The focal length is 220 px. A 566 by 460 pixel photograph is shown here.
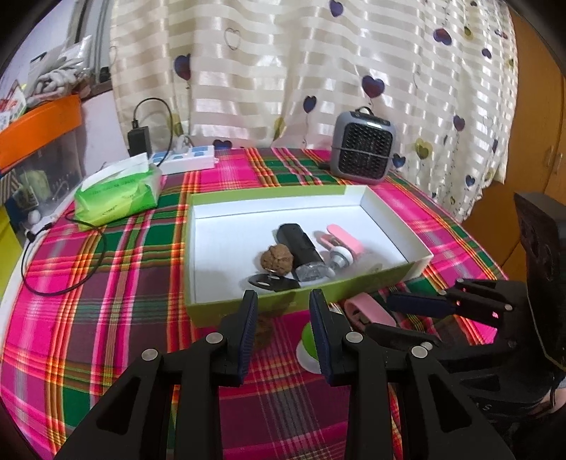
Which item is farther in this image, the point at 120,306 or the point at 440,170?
the point at 440,170

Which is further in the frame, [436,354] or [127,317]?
[127,317]

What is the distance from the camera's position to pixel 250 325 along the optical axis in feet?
0.305

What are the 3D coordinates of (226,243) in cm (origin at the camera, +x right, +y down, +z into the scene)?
(-6.0, 0.4, 22.8)

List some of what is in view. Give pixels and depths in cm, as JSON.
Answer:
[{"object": "pink clip", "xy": [368, 311], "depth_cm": 15.5}, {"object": "grey mini heater", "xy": [363, 152], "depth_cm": 35.1}, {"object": "green-walled white box", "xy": [389, 279], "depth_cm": 19.0}, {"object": "green-topped white knob", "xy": [307, 345], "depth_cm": 12.5}, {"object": "walnut", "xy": [277, 259], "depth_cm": 18.0}, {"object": "green tissue pack", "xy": [119, 193], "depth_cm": 23.2}]

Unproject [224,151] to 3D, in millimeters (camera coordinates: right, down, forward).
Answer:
(-136, -206, 462)

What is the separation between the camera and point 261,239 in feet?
0.780

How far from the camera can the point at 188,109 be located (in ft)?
1.233

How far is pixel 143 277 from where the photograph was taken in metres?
0.181

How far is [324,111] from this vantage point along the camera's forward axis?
457 millimetres

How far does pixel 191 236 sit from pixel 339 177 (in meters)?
0.301

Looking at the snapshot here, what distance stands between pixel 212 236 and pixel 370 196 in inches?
8.65

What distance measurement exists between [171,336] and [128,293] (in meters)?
0.067

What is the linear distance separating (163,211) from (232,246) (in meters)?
0.124

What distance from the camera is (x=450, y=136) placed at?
0.579m

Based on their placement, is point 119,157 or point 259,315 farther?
point 119,157

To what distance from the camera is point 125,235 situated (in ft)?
0.720

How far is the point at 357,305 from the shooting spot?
0.160 metres
